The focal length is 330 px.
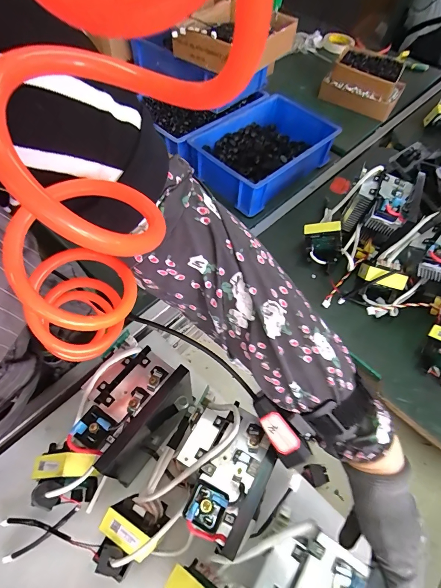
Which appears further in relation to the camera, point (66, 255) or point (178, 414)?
point (178, 414)

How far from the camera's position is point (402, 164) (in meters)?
0.671

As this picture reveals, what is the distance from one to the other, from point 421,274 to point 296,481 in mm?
369

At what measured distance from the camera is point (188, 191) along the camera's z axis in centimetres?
21.1

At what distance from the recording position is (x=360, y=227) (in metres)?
0.603

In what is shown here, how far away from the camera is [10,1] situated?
14.3cm

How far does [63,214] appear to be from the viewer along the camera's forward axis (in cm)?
9.9

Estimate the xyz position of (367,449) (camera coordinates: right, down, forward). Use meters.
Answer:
(0.118, 0.125, 0.265)

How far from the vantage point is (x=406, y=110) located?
95.8cm

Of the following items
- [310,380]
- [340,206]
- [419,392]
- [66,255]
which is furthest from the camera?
[340,206]

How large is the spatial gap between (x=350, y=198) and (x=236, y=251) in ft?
1.557

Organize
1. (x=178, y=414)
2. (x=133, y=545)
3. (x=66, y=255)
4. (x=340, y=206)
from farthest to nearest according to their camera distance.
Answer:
(x=340, y=206)
(x=178, y=414)
(x=133, y=545)
(x=66, y=255)

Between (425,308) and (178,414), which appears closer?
(178,414)

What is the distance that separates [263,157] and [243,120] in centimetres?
14.5

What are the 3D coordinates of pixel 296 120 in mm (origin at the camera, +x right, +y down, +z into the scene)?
(190, -431, 820)

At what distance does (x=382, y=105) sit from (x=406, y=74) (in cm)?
58.9

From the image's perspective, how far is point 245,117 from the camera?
2.716 feet

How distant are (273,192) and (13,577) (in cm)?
77.5

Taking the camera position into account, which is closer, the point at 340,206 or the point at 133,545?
the point at 133,545

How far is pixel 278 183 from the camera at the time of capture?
2.432 feet

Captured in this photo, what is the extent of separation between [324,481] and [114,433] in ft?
1.144

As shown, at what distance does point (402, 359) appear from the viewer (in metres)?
0.540

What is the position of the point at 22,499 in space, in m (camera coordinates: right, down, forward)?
(-0.250, 0.260, 0.418)
